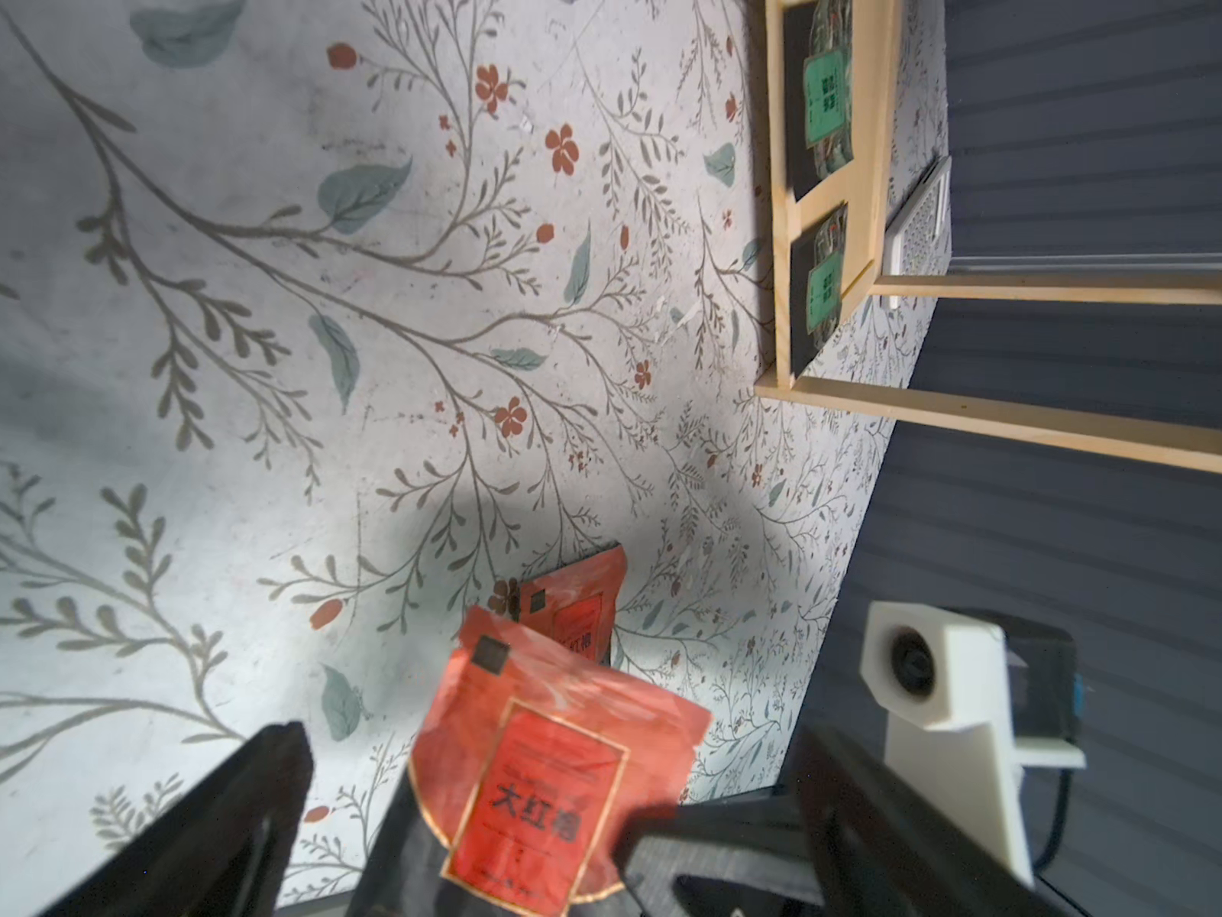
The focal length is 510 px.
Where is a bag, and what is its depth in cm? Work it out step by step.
Position in the image: (553, 746)
Edge pixels: (409, 760), (616, 842)
Size in pixels = sqrt((616 - 409)**2 + (842 - 760)**2) = 223 px
Physical size ~ 6.5 cm
Distance = focal length * physical size / size in pixels = 510 * 6.5 / 223 = 14.9 cm
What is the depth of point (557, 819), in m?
0.149
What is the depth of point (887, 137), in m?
0.369
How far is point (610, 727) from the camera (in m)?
0.151
